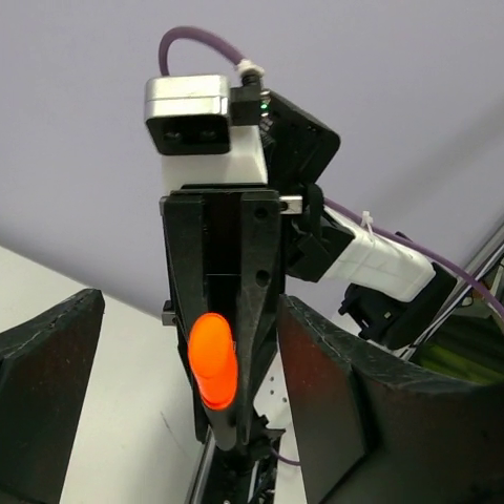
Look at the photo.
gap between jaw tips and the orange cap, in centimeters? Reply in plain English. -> The fingertips are 2.4cm from the orange cap.
